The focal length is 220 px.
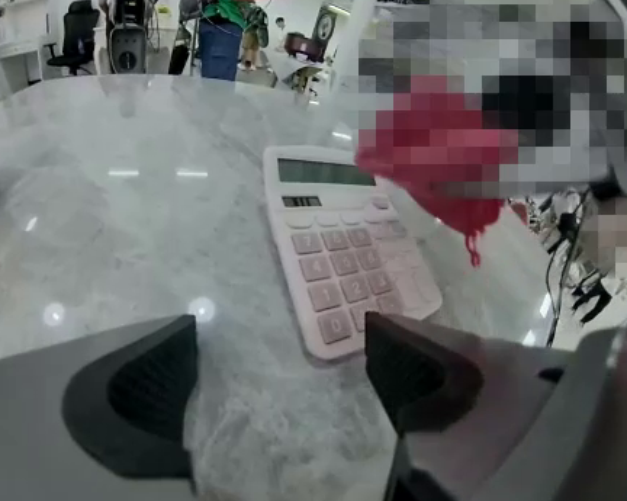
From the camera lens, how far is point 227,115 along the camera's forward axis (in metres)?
0.269

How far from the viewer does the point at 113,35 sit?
94.4 centimetres

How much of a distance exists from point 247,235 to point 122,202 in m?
0.099

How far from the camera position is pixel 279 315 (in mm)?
126

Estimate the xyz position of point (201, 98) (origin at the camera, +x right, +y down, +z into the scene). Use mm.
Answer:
(-190, -259, 287)

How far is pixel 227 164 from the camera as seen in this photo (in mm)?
194

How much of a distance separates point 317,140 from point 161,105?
248 millimetres

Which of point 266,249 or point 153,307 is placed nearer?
point 153,307

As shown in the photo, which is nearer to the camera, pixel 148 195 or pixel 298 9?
pixel 148 195

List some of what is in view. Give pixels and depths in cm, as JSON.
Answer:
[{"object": "calculator", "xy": [343, 249], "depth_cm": 14.7}, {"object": "cloth", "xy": [434, 156], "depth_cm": 9.2}, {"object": "table", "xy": [205, 161], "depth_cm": 18.5}]

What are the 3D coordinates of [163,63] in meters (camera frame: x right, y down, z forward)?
(-1.839, -2.300, 1.715)

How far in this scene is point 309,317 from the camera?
11.6 cm

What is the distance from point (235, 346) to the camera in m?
0.106

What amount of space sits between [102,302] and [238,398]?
0.086m

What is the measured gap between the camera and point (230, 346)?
0.105 meters

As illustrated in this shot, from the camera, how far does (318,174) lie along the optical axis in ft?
0.553

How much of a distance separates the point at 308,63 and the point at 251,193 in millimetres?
1928

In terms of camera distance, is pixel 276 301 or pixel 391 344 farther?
pixel 276 301
